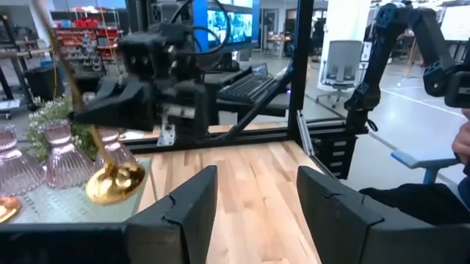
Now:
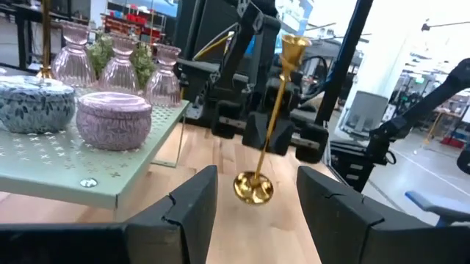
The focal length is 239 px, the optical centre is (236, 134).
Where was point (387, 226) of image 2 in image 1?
on the gripper
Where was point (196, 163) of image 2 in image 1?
hidden
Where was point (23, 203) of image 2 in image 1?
out of view
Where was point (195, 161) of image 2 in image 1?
hidden
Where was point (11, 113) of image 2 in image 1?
out of view
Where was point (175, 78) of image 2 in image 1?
[123, 146]
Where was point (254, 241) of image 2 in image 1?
out of view
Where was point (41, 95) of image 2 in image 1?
out of view
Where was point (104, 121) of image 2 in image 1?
out of view
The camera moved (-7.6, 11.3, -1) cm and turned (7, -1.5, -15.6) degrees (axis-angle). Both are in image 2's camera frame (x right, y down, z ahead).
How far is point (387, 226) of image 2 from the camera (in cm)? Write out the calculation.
Match in image 1: it moves with the camera, so can't triangulate
Estimated depth ≈ 5.7 cm
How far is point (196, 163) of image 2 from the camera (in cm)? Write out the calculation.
Match in image 1: hidden, so can't triangulate
Estimated depth ≈ 51.1 cm
